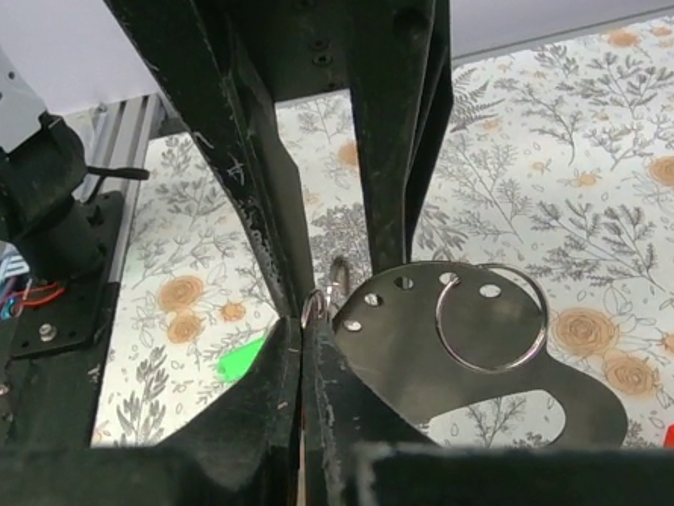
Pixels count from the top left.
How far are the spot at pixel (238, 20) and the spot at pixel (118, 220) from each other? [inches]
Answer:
About 18.8in
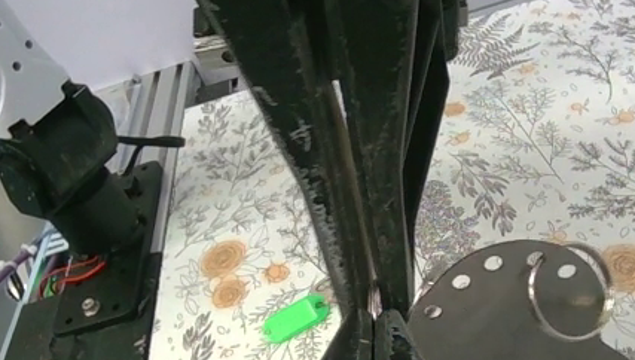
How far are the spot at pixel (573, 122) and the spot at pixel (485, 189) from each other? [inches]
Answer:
About 3.9in
